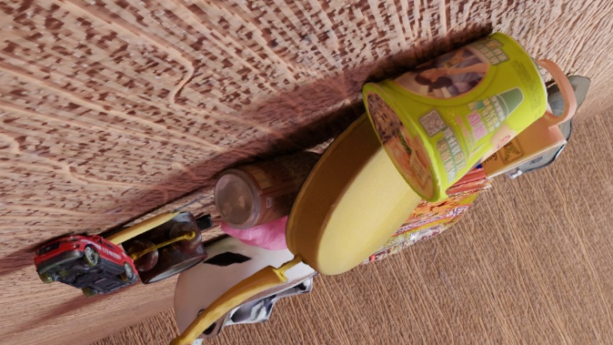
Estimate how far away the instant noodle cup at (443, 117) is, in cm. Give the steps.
Endpoints: (383, 149), (544, 85)
Actual size ≈ 14.2 cm
Size in pixels = √((544 − 383)² + (149 − 85)²) = 173 px
Focal length ≈ 830 px
Distance from the camera = focal length × actual size ÷ size in pixels = 830 × 14.2 ÷ 173 = 68.1 cm
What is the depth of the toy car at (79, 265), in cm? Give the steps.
Endpoints: (37, 249), (138, 280)
Actual size ≈ 9.9 cm
Size in pixels = √((138 − 37)² + (280 − 249)²) = 106 px
Distance from the camera = focal length × actual size ÷ size in pixels = 830 × 9.9 ÷ 106 = 77.5 cm
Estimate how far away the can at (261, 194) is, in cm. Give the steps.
Endpoints: (214, 185), (318, 159)
Actual size ≈ 10.3 cm
Size in pixels = √((318 − 214)² + (185 − 159)²) = 107 px
Distance from the camera = focal length × actual size ÷ size in pixels = 830 × 10.3 ÷ 107 = 79.9 cm
